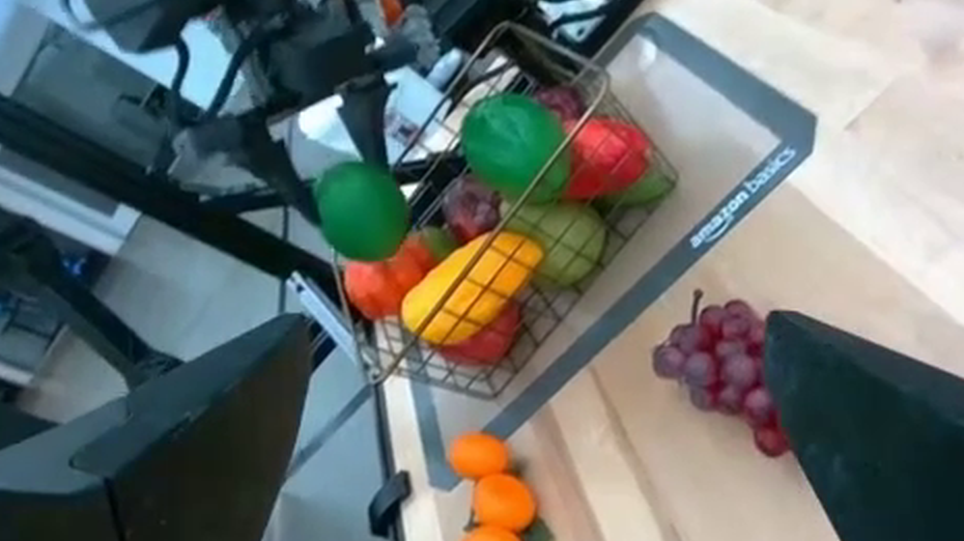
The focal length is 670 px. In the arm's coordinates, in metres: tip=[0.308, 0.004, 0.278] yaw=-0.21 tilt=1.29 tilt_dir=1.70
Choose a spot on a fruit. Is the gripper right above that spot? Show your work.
Fruit: at (500, 498)
Spot straight below the gripper: below the image
Offset right in the image: about -0.273 m
Offset up in the image: about 0.123 m
Image right, in the arm's axes = (cos(yaw), sin(yaw)) = (cos(-0.21), sin(-0.21)) = (0.978, -0.208)
Image up, in the arm's axes = (-sin(yaw), cos(yaw)) = (0.208, 0.978)
Move = offset right * image right + offset up * image up = -0.273 * (0.978, -0.208) + 0.123 * (0.208, 0.978) = (-0.241, 0.177) m
New position = tip + move = (0.308, 0.004) + (-0.241, 0.177) = (0.067, 0.181) m
Distance to move = sqrt((-0.241)^2 + 0.177^2) = 0.299 m
Lined up (within 0.02 m)? 0.299 >= 0.02, so no
